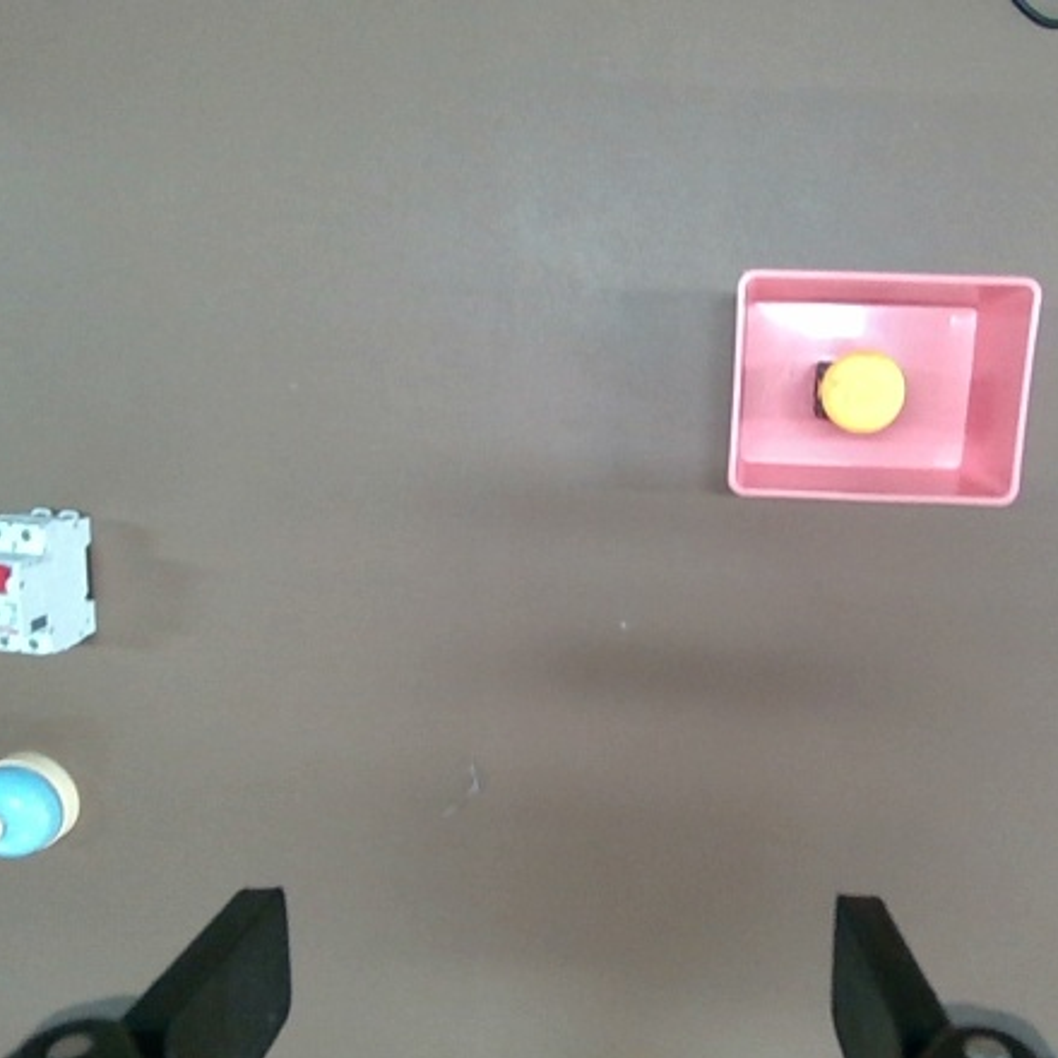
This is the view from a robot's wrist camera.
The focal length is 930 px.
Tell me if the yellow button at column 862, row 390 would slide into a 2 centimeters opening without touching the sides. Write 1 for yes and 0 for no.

0

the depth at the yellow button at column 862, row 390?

~44.3 centimeters

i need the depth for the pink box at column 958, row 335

~51.2 centimeters

